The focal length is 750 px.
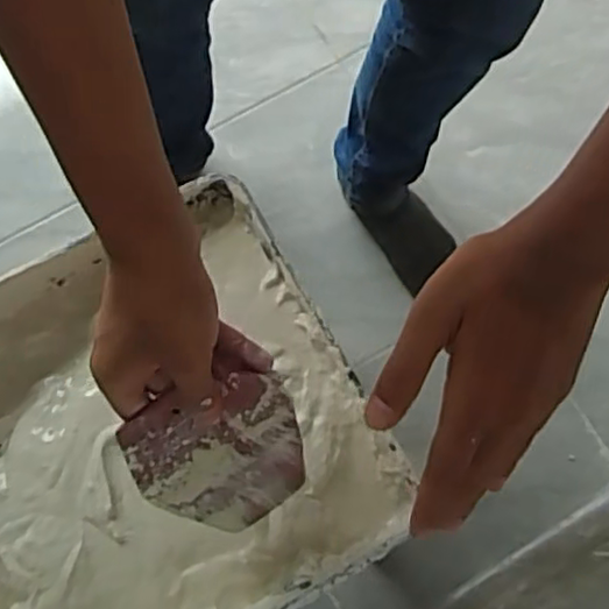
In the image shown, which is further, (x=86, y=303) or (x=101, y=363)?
(x=86, y=303)

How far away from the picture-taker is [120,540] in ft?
1.569

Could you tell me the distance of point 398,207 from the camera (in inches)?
38.67

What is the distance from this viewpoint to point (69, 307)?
52.6cm

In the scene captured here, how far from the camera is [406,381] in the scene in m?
0.347

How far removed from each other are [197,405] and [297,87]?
30.58 inches

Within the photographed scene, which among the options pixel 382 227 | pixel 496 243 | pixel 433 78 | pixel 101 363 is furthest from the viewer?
pixel 382 227

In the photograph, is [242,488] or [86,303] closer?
[242,488]

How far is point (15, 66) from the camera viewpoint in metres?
0.316

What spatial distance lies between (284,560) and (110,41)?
0.328 metres

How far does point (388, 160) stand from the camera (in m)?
0.943

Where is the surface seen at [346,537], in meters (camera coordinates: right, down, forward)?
(0.027, 0.149, 0.483)

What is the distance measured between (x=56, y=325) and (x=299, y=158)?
608 mm

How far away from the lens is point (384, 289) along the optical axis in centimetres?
102.4

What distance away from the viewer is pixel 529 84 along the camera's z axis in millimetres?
1091

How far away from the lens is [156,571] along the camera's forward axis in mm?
482

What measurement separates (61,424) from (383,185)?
59.4 centimetres

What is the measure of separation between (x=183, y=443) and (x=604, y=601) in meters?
0.420

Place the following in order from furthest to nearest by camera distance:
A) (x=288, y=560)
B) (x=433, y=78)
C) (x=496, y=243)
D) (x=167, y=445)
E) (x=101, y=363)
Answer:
1. (x=433, y=78)
2. (x=288, y=560)
3. (x=167, y=445)
4. (x=101, y=363)
5. (x=496, y=243)

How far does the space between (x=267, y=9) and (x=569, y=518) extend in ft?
2.669

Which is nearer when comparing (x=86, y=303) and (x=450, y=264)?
(x=450, y=264)

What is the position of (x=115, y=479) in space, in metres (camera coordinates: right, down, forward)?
(-0.123, 0.114, 0.487)

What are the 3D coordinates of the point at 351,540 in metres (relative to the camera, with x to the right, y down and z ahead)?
(0.030, 0.151, 0.482)
